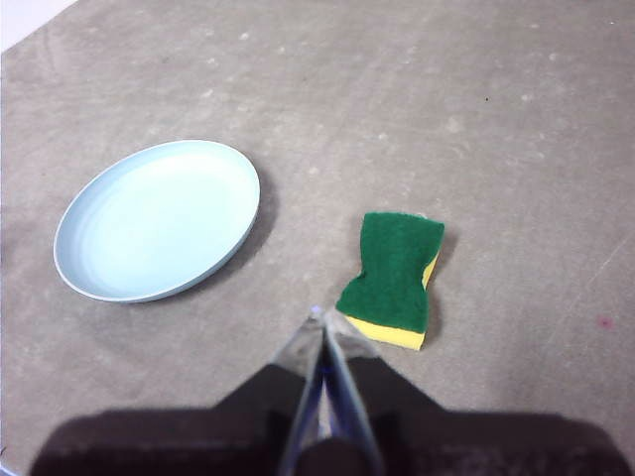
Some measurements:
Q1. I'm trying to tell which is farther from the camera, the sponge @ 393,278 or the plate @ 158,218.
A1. the plate

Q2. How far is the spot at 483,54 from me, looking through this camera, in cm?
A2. approximately 54.7 centimetres

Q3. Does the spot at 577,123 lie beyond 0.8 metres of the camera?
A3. no

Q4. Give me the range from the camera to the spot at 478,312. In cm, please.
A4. approximately 34.0 centimetres

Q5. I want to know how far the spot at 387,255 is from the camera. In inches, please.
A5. approximately 13.6 inches

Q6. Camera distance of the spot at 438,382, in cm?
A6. approximately 31.4 centimetres

